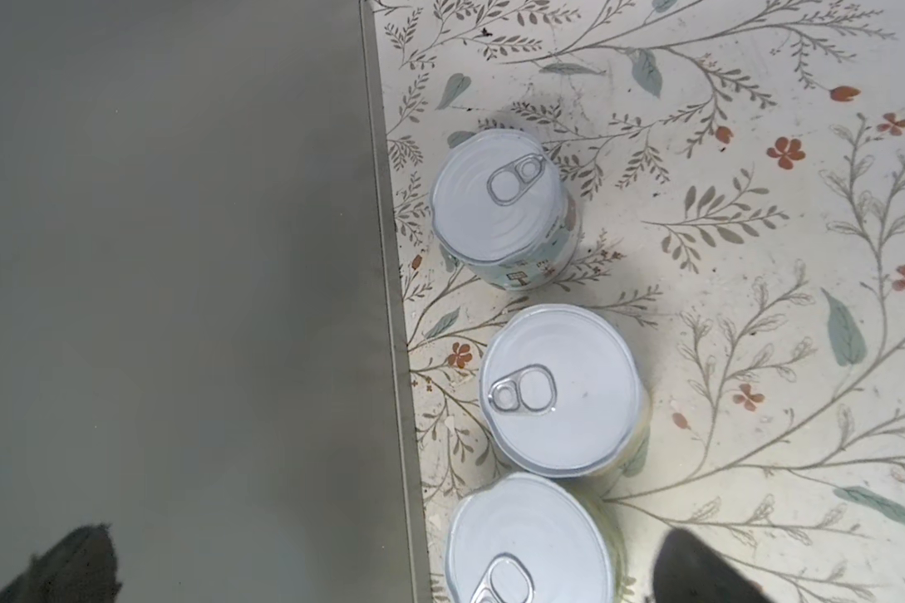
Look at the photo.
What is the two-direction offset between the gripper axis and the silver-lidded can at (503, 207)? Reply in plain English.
To line the gripper up with the silver-lidded can at (503, 207) in its own frame, it should move 69 mm right and 34 mm down.

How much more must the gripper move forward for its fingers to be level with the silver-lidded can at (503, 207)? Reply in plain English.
Ignoring sideways offset, the silver-lidded can at (503, 207) is ahead of the fingertips along the gripper's pointing direction by 219 mm.

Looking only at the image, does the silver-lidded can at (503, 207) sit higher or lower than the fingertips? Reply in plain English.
The silver-lidded can at (503, 207) is higher in the image.

